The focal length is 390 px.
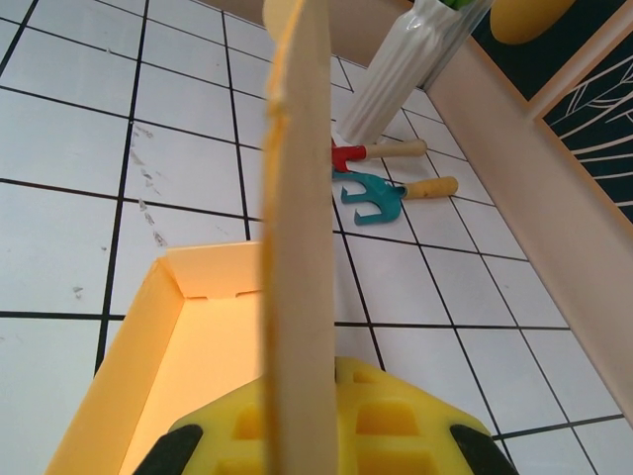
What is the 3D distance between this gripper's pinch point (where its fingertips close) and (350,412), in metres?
0.03

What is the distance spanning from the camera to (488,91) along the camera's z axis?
67.5 centimetres

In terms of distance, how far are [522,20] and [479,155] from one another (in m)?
0.23

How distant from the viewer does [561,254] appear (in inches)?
20.69

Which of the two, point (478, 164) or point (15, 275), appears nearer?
point (15, 275)

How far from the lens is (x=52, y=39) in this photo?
1.218 feet

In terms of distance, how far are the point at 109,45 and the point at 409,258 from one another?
0.39 m

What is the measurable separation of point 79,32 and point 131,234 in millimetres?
260

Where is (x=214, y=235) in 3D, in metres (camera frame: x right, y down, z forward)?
(-0.082, -0.005, 0.315)

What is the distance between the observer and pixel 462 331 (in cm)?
38.0

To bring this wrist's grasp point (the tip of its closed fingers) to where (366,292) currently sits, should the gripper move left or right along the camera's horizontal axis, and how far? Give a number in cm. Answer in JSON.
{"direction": "right", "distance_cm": 4.3}

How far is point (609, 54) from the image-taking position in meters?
0.51

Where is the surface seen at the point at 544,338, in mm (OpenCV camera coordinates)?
(256, 109, 434)

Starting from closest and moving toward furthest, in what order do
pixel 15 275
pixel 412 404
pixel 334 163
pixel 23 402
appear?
pixel 412 404
pixel 23 402
pixel 15 275
pixel 334 163

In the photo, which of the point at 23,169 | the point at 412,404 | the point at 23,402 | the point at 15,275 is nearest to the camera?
the point at 412,404

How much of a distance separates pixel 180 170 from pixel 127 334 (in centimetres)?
18.3

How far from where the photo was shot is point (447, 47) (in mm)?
750

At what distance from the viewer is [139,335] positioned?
0.675 feet

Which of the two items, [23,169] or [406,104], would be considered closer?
[23,169]

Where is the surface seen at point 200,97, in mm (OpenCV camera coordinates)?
(-125, -155, 419)

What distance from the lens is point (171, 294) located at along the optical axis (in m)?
0.24

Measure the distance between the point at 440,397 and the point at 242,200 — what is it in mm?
239

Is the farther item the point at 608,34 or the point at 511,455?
the point at 608,34

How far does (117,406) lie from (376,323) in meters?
0.21

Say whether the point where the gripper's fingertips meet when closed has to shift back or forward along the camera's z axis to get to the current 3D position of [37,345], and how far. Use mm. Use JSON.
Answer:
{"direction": "forward", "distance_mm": 120}

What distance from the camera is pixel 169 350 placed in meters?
0.23

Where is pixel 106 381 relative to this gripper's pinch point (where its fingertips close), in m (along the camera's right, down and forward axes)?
(-0.099, 0.030, 0.086)
